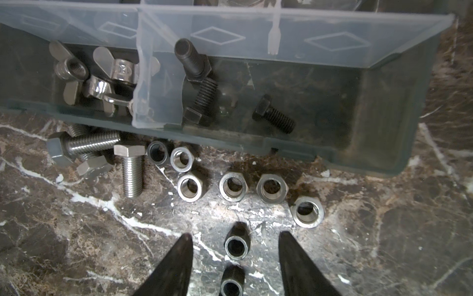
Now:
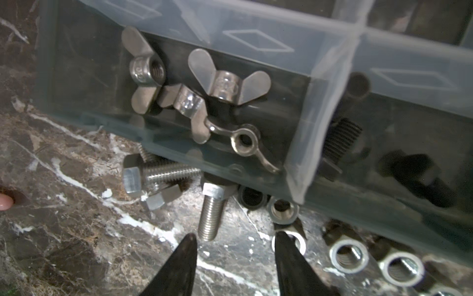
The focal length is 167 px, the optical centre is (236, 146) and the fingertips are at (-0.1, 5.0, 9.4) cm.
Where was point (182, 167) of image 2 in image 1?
[102, 139]
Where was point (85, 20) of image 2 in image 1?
[22, 41]
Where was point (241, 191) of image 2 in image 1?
[148, 150]
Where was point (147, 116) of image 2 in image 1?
[77, 106]
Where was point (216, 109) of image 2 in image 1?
[127, 92]
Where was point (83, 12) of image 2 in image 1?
[19, 35]
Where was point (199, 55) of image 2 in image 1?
[100, 50]
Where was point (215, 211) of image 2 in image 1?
[130, 170]
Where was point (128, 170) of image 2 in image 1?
[51, 141]
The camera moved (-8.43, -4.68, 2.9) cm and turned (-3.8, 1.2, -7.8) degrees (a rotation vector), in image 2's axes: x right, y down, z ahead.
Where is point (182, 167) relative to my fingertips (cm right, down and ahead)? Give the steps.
Match in image 1: (102, 139)
Lens distortion: small
Corrected for the turn = (102, 139) rotated by (3.8, -1.2, 7.8) degrees = (98, 109)
Parallax in x = 98 − 182 = -84 px
Pixels from centre = 98 − 236 = -138 px
Depth = (focal length × move right − pixels from centre × move ahead) ÷ parallax = (167 × (-8.43) − (-138) × 2.9) ÷ (-84) = (-1407.81 − (-400.2)) ÷ (-84) = -1007.61 ÷ (-84) = 12.0 cm
Right of the camera = (x − centre x) × depth ÷ focal length = (182 − 236) × 12.0 ÷ 167 = -3.9 cm
Down from the camera = (y − centre y) × depth ÷ focal length = (167 − 146) × 12.0 ÷ 167 = 1.5 cm
From the fingertips = (right, down, depth) − fingertips = (-3.9, 1.5, 12.0) − (-0.1, 5.0, 9.4) = (-3.8, -3.5, 2.6) cm
Between the fingers? no
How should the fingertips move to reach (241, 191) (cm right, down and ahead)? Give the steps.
Match in image 1: (148, 150)
Lens distortion: small
Corrected for the turn = (148, 150) rotated by (3.8, -1.2, 7.8) degrees = (144, 127)
Parallax in x = 144 − 241 = -97 px
Pixels from centre = 144 − 236 = -92 px
Depth = (focal length × move right − pixels from centre × move ahead) ÷ parallax = (167 × (-8.43) − (-92) × 2.9) ÷ (-97) = (-1407.81 − (-266.8)) ÷ (-97) = -1141.01 ÷ (-97) = 11.8 cm
Right of the camera ≈ 0.3 cm
Down from the camera ≈ 2.9 cm
From the fingertips = (right, down, depth) − fingertips = (0.3, 2.9, 11.8) − (-0.1, 5.0, 9.4) = (0.4, -2.1, 2.4) cm
Between the fingers? no
